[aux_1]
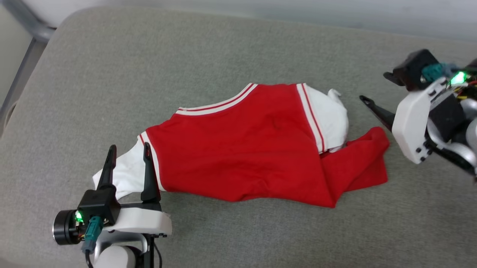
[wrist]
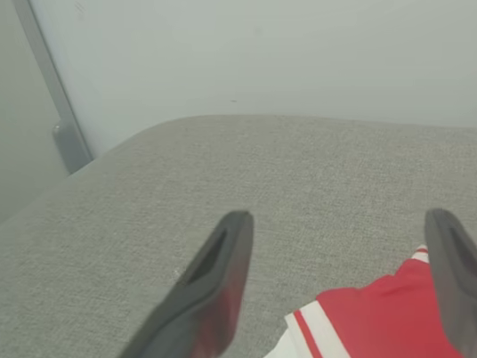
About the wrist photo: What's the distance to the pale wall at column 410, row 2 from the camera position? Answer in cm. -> 52.2 cm
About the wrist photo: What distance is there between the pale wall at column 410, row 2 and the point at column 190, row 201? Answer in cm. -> 38.4 cm
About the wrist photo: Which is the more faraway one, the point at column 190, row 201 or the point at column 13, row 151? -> the point at column 13, row 151
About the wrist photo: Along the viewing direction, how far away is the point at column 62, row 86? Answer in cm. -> 87.8 cm
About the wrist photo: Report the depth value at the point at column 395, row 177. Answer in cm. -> 32.4 cm
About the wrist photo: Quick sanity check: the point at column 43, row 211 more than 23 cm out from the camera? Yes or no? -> yes
